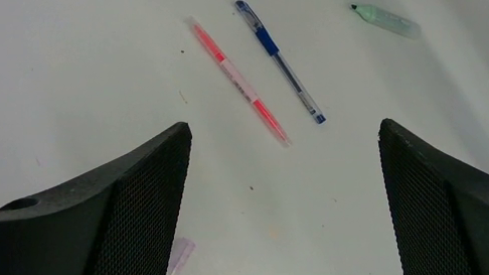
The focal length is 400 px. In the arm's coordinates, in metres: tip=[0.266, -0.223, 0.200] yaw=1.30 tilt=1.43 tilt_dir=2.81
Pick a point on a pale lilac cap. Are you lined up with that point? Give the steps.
Pale lilac cap: pixel (178, 255)
Going straight down, the gripper lands at: (178, 222)
Offset right in the image ≈ 0.004 m
Offset up in the image ≈ -0.023 m
Image right, in the arm's axes = (cos(yaw), sin(yaw)) = (cos(1.30), sin(1.30)) = (0.267, 0.964)
Image up, in the arm's axes = (-sin(yaw), cos(yaw)) = (-0.964, 0.267)
Move = offset right * image right + offset up * image up = 0.004 * (0.267, 0.964) + (-0.023) * (-0.964, 0.267) = (0.023, -0.002) m
Goal = tip + move = (0.266, -0.223) + (0.023, -0.002) = (0.289, -0.225) m
Distance to move = sqrt(0.023^2 + (-0.002)^2) = 0.023 m
Lined up (within 0.02 m)? 0.023 >= 0.02, so no
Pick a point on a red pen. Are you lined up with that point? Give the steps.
Red pen: pixel (237, 80)
Going straight down, the gripper lands at: (178, 222)
Offset right in the image ≈ 0.036 m
Offset up in the image ≈ 0.129 m
Image right, in the arm's axes = (cos(yaw), sin(yaw)) = (cos(1.30), sin(1.30)) = (0.267, 0.964)
Image up, in the arm's axes = (-sin(yaw), cos(yaw)) = (-0.964, 0.267)
Move = offset right * image right + offset up * image up = 0.036 * (0.267, 0.964) + 0.129 * (-0.964, 0.267) = (-0.115, 0.069) m
Goal = tip + move = (0.266, -0.223) + (-0.115, 0.069) = (0.151, -0.154) m
Distance to move = sqrt((-0.115)^2 + 0.069^2) = 0.134 m
Lined up (within 0.02 m)? 0.134 >= 0.02, so no
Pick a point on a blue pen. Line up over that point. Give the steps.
Blue pen: pixel (281, 60)
Going straight down, the gripper lands at: (178, 222)
Offset right in the image ≈ 0.080 m
Offset up in the image ≈ 0.163 m
Image right, in the arm's axes = (cos(yaw), sin(yaw)) = (cos(1.30), sin(1.30)) = (0.267, 0.964)
Image up, in the arm's axes = (-sin(yaw), cos(yaw)) = (-0.964, 0.267)
Move = offset right * image right + offset up * image up = 0.080 * (0.267, 0.964) + 0.163 * (-0.964, 0.267) = (-0.136, 0.121) m
Goal = tip + move = (0.266, -0.223) + (-0.136, 0.121) = (0.130, -0.102) m
Distance to move = sqrt((-0.136)^2 + 0.121^2) = 0.182 m
Lined up already (within 0.02 m)? 0.182 >= 0.02, so no
